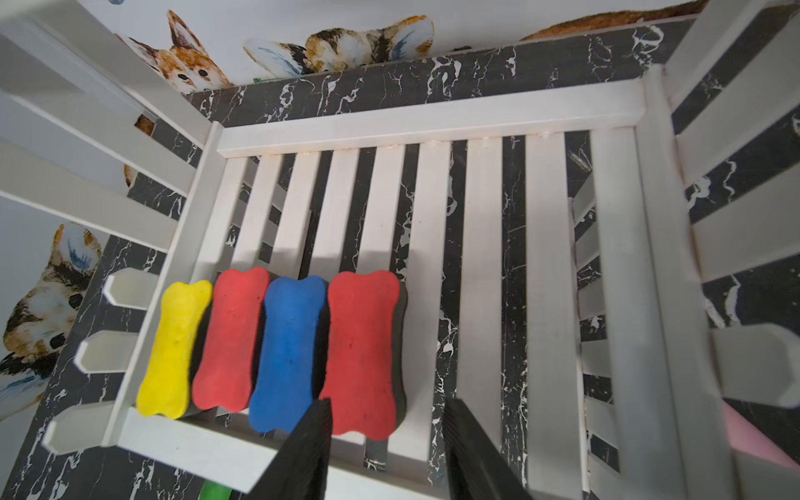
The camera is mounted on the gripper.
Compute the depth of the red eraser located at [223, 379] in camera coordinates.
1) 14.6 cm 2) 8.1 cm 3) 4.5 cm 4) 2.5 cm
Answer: 1)
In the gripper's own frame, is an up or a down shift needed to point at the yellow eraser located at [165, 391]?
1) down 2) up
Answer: 1)
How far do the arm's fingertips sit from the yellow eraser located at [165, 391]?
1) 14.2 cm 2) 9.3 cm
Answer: 1)
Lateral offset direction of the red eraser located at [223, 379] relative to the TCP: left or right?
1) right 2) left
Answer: 2)
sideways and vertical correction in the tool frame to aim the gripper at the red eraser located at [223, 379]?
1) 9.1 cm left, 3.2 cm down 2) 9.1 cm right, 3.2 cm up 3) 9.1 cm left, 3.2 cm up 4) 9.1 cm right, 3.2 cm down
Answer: 1)
